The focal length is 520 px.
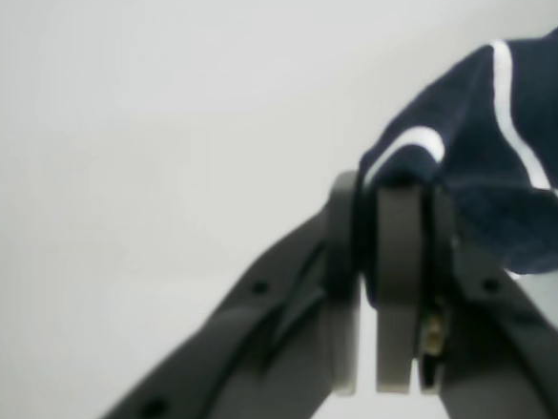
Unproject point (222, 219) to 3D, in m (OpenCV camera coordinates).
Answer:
(-0.022, 0.005, 0.222)

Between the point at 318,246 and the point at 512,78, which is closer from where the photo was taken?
the point at 318,246

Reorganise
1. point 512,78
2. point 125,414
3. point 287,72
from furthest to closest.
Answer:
point 287,72 > point 512,78 > point 125,414

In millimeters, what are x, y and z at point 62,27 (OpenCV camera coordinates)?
(-94, -81, 260)

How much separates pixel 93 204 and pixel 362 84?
5.03 inches

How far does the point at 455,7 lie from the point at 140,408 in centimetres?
18.6

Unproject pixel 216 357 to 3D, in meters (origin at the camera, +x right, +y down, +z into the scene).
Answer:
(-0.008, 0.020, 0.073)

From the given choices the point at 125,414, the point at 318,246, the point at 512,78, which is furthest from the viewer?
the point at 512,78

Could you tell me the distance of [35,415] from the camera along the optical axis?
245mm

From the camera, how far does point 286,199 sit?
21.4cm

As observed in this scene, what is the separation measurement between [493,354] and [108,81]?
218 mm

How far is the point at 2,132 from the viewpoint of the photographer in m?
0.266

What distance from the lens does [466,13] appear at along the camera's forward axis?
19.4cm

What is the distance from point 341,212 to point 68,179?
185 mm

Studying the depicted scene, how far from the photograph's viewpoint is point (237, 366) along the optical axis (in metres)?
0.071

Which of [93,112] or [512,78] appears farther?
[93,112]

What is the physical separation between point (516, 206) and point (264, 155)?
0.339ft

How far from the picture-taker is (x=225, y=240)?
0.221 metres

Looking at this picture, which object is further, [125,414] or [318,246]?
[318,246]

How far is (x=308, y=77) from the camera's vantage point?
0.215m

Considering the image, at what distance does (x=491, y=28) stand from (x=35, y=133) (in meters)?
0.202

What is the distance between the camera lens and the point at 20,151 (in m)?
0.261

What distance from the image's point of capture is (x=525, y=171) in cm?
15.6
